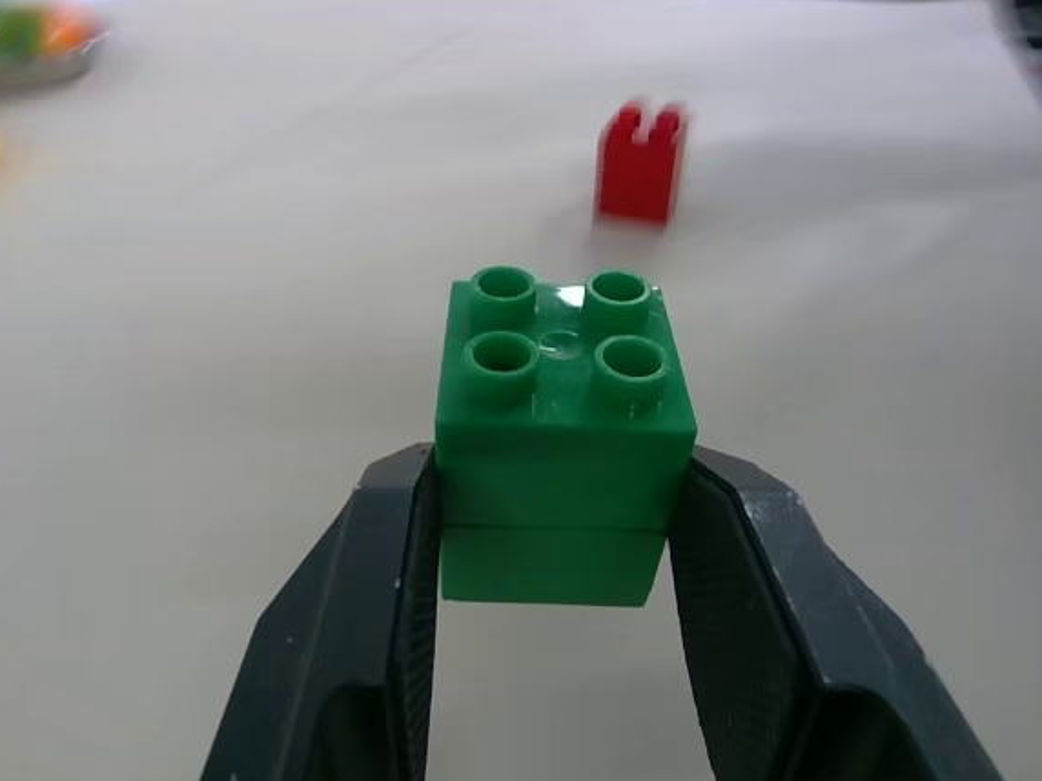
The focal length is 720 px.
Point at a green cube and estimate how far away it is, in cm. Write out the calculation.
Location: (556, 410)
Edge pixels: (435, 432), (695, 441)
Span in the image = √((695 − 435)² + (441 − 432)²) = 260 px
Actual span ≈ 3.1 cm
Distance = focal length × actual span / span in the image = 720 × 3.1 / 260 = 8.6 cm
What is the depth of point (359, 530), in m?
0.07
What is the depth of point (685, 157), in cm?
35.0
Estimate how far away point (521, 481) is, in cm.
9.0
